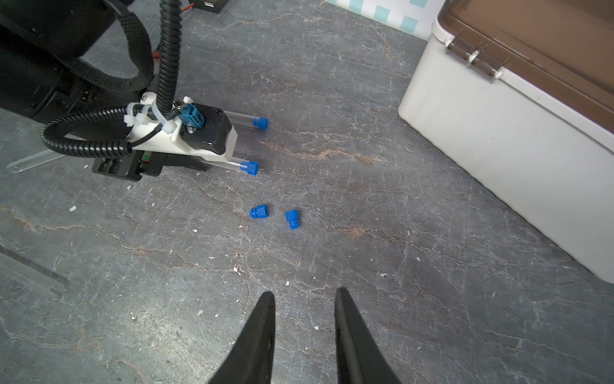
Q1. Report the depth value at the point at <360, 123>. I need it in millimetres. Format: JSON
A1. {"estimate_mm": 340}

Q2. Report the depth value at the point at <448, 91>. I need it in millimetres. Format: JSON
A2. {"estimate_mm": 254}

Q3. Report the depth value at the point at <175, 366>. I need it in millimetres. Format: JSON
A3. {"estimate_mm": 223}

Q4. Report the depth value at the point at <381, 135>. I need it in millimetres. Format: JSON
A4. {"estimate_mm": 331}

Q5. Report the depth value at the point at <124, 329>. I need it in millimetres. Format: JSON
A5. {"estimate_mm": 236}

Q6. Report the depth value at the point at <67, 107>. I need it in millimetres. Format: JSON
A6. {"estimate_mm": 172}

